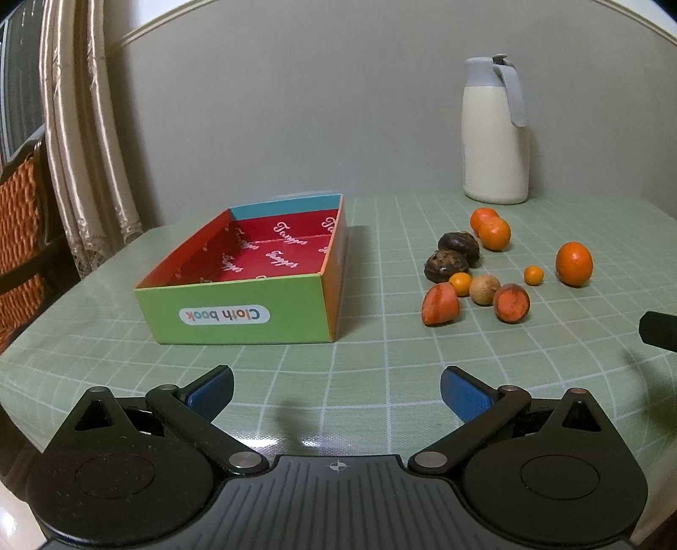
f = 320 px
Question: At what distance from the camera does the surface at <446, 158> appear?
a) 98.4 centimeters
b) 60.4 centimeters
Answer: b)

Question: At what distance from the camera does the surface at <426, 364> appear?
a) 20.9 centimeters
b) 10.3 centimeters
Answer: a)

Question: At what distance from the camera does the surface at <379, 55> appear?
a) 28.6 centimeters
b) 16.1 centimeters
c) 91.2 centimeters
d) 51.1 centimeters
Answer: d)

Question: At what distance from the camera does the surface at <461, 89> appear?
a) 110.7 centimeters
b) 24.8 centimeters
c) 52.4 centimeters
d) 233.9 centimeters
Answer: c)

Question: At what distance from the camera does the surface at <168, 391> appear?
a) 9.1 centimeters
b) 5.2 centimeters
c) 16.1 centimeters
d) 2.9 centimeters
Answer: a)

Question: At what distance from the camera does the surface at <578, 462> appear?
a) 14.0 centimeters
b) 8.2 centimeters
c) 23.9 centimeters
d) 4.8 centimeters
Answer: d)

